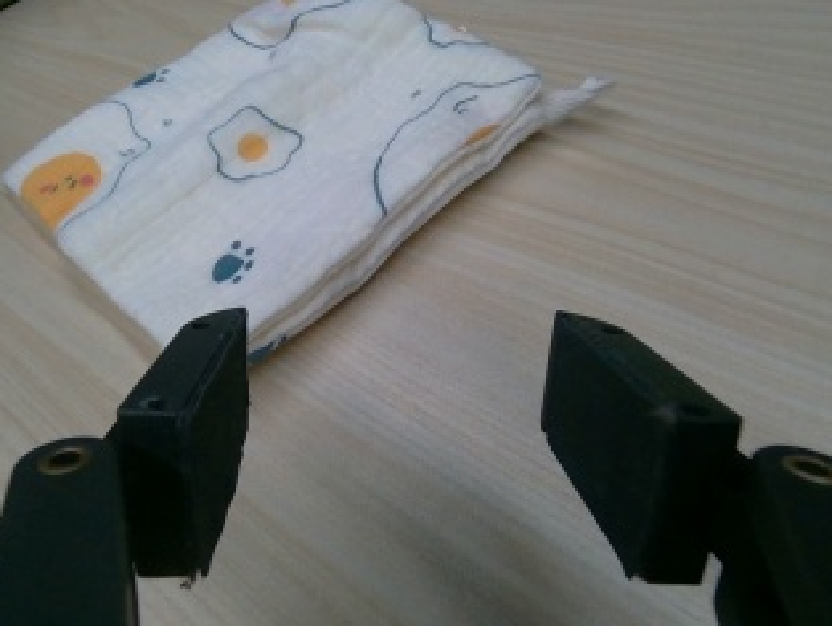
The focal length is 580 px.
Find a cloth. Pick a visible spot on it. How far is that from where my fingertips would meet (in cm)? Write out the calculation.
Where the fingertips would meet: at (386, 341), depth ≈ 11.2 cm
Cloth: at (234, 187), depth ≈ 19.0 cm
Ahead = object depth − fingertip depth = 19.0 − 11.2 = 7.8 cm
Right of the fingertips ≈ -4.4 cm
Down from the fingertips ≈ -4.6 cm
Total distance = √(ahead² + right² + down²) = √(7.8² + (-4.4)² + (-4.6)²) = 10.1 cm
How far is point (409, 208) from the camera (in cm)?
17.0
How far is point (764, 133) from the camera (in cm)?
18.2
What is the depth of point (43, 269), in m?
0.20
